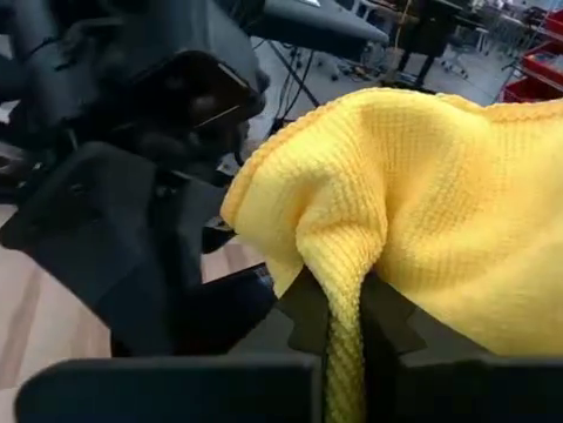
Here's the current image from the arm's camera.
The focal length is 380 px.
Q1. Which one is farther, camera-wise: the spot at column 211, row 275 or the spot at column 293, row 280?
A1. the spot at column 211, row 275

Q2. Is the spot at column 302, row 188 more remote from the camera than the spot at column 100, row 214? True or false?
A2. false

Q3. What depth would a depth sensor at the camera report for the spot at column 53, row 181 in centimetres? Spell it out.
A3. fourteen centimetres

Q4. From where this photo was taken, how far away is the spot at column 481, row 181 in centimetres? Spell it out.
A4. ten centimetres

Q5. does the spot at column 319, row 234 exceed 10 centimetres in distance from the camera
True or false?
A5. false

